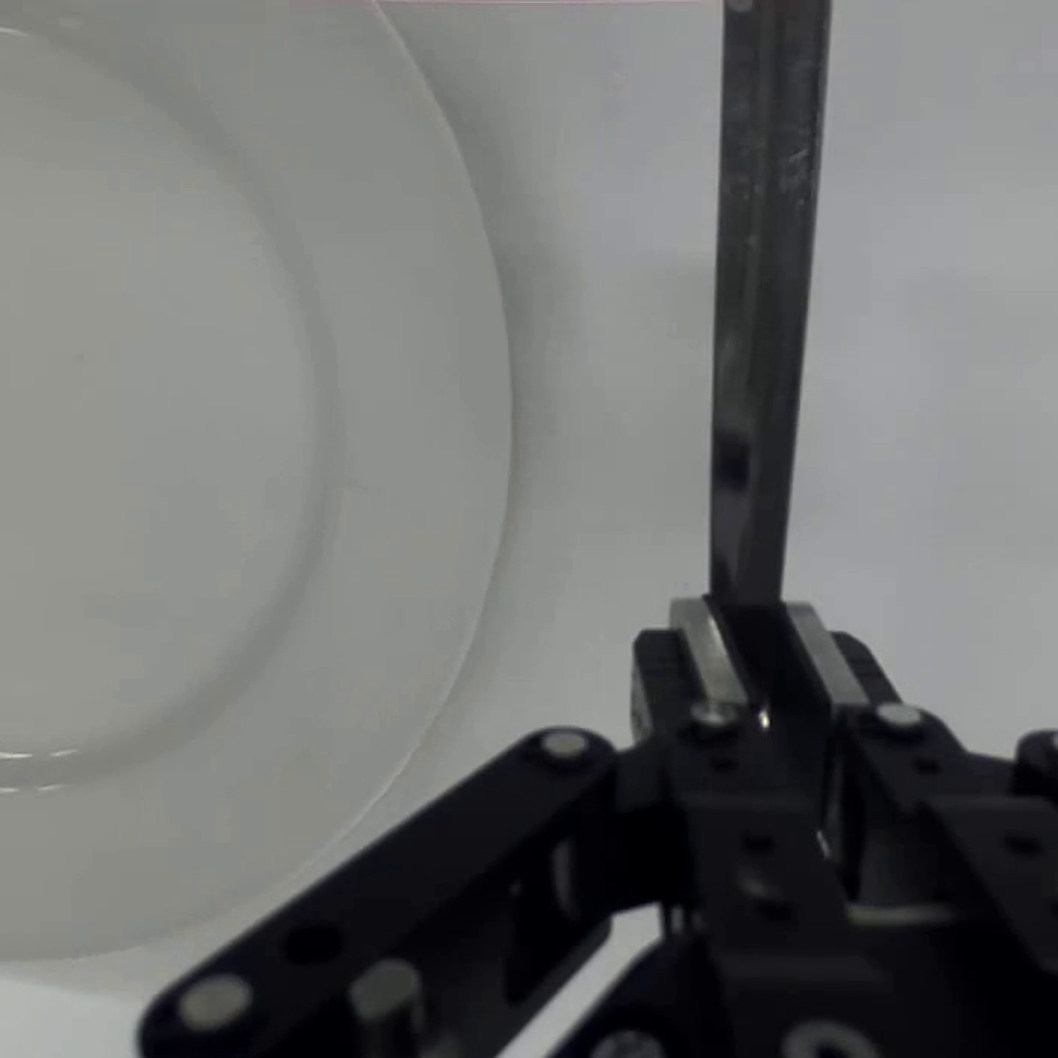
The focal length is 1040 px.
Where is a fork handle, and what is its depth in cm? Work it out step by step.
Pixel: (764, 272)
Edge pixels: (715, 300), (809, 304)
Apparent span = √((809 - 715)² + (304 - 300)²) = 94 px
Real span ≈ 1.4 cm
Distance from the camera = focal length × real span / apparent span = 1040 × 1.4 / 94 = 15.5 cm
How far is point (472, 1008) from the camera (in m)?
0.099
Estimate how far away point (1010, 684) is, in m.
0.222
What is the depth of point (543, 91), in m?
0.212
